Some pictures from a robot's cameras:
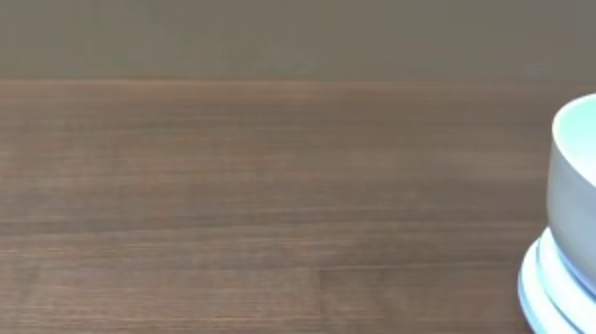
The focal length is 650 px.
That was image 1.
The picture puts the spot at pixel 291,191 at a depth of 46.0cm.
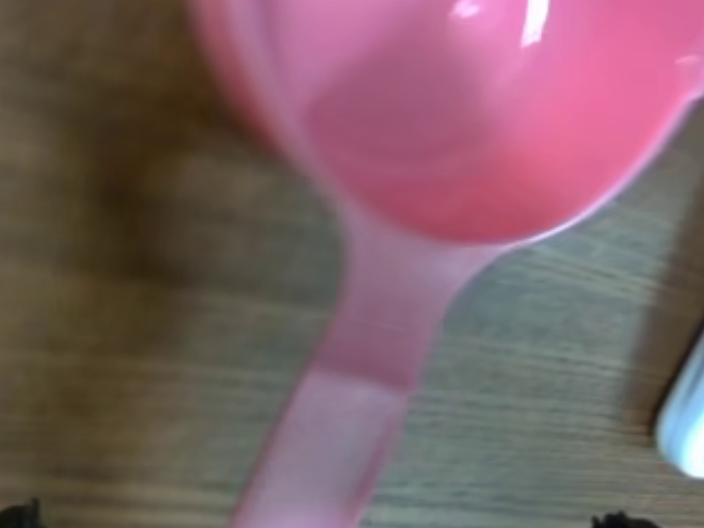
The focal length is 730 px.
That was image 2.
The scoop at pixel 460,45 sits 11.8cm from the camera.
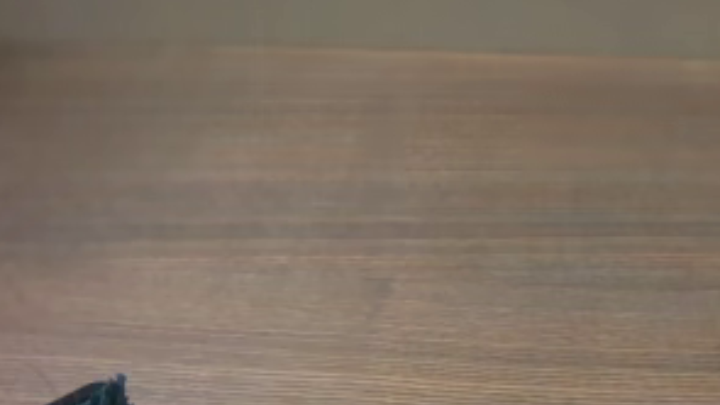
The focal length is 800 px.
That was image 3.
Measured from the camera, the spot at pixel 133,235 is 44.3cm away.
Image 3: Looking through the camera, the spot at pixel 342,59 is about 61.5cm away.
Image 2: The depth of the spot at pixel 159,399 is 12.0cm.
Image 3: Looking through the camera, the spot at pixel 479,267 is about 39.0cm away.
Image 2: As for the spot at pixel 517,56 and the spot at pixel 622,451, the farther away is the spot at pixel 622,451.
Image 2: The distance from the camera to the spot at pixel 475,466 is 16.1cm.
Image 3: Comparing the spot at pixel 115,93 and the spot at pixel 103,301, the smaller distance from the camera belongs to the spot at pixel 103,301.
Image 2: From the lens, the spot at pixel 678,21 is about 10.4cm away.
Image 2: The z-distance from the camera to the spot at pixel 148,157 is 10.6cm.
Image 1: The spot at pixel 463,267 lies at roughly 40.7cm from the camera.
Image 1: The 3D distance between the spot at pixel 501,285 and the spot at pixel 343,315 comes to 9.9cm.
